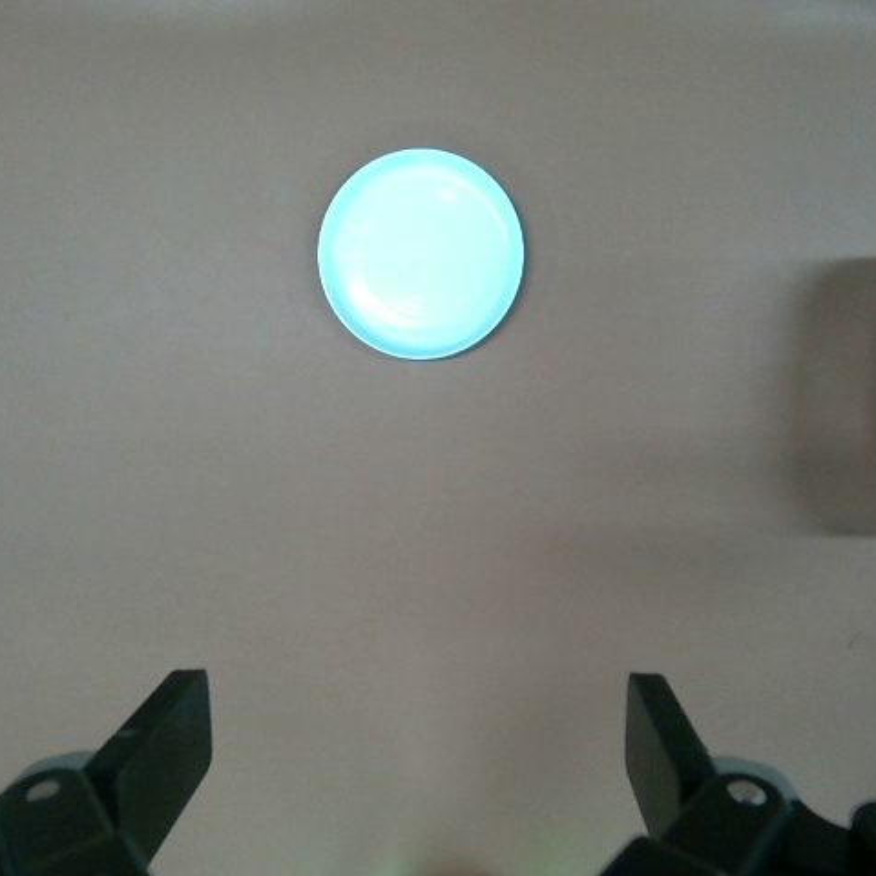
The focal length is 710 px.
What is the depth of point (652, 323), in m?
0.653
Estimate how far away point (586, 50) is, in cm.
62.9
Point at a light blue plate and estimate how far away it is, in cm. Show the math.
Pixel: (422, 245)
Edges: (420, 150), (420, 358)
Size in the image = 358 - 150 = 208 px
Physical size: about 18.5 cm
Distance = focal length * physical size / size in the image = 710 * 18.5 / 208 = 63.1 cm
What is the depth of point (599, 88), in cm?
63.2
